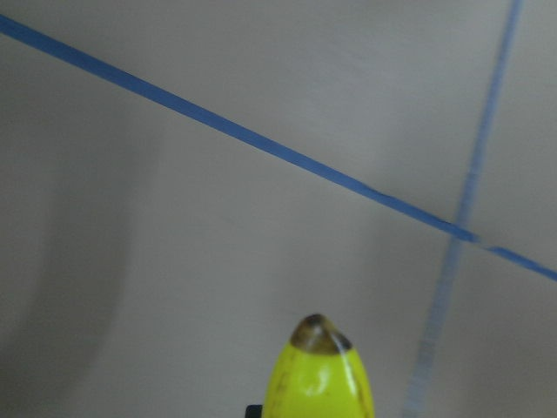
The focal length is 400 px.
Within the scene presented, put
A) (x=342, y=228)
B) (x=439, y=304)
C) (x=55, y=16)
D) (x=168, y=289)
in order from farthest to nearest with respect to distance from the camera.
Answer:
(x=439, y=304)
(x=342, y=228)
(x=168, y=289)
(x=55, y=16)

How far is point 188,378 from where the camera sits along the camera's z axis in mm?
300

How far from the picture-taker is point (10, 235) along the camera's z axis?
0.244 m

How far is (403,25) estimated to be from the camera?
0.364 m

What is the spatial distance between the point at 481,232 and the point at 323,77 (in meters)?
0.245

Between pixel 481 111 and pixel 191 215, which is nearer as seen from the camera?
pixel 191 215

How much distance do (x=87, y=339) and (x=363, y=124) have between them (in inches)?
10.62

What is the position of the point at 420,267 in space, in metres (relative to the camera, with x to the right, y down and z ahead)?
(0.139, 0.055, 0.396)

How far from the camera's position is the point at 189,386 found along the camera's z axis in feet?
0.986

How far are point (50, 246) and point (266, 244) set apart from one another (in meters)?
0.149

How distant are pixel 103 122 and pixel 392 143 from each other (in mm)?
243

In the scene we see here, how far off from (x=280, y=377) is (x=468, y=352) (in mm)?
385

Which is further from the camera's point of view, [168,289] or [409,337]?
[409,337]

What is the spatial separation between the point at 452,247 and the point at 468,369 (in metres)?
0.139

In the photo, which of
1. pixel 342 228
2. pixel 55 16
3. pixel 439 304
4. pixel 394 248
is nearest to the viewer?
pixel 55 16

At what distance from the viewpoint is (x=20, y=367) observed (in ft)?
0.825

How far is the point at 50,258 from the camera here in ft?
0.834

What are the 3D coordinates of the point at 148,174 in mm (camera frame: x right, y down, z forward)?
(-89, -25, 277)

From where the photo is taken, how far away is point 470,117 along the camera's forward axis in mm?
410

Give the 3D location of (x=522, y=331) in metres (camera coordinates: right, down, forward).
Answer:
(0.287, 0.142, 0.476)

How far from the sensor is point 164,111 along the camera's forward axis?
0.278 metres

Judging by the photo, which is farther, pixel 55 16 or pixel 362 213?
pixel 362 213

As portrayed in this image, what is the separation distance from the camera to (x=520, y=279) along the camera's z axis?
46.7 cm
